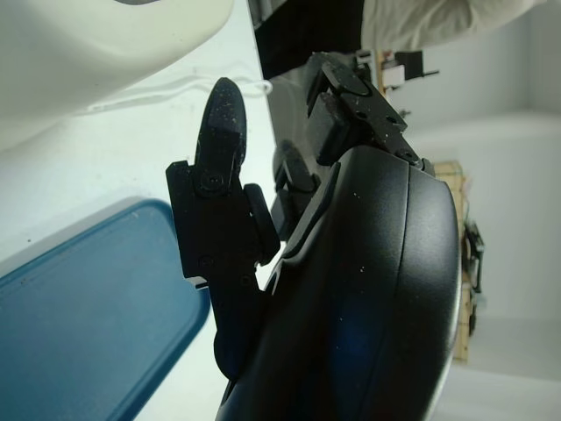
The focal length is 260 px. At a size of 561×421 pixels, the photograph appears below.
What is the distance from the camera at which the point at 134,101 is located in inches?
10.25

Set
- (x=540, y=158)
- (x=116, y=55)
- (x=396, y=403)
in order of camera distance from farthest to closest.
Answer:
(x=540, y=158)
(x=116, y=55)
(x=396, y=403)

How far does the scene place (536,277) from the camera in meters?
3.690

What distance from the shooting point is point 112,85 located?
0.089m

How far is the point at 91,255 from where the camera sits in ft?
0.704

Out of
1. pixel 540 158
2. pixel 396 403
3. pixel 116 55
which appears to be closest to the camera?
pixel 396 403

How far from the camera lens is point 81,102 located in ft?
0.331

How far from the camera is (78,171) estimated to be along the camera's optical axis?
8.44 inches

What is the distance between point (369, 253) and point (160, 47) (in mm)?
91

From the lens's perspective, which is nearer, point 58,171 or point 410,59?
point 58,171

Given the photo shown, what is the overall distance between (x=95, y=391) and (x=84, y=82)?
0.241 metres

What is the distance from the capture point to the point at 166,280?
27.6cm

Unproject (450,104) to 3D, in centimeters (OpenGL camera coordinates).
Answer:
(260.1, 146.7, -378.4)

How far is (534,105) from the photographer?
3379 millimetres

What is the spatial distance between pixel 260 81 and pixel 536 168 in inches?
180.62

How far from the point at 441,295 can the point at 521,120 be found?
484.1 cm

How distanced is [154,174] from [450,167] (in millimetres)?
4488

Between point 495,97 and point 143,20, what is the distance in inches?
192.09

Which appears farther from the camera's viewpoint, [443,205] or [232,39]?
[232,39]

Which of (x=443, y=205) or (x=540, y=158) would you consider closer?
(x=443, y=205)

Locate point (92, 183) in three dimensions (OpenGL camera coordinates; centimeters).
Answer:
(-15.2, 1.9, -22.3)

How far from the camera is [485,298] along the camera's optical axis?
13.340ft

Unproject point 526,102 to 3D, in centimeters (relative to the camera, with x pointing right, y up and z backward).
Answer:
(340.5, 138.8, -341.5)
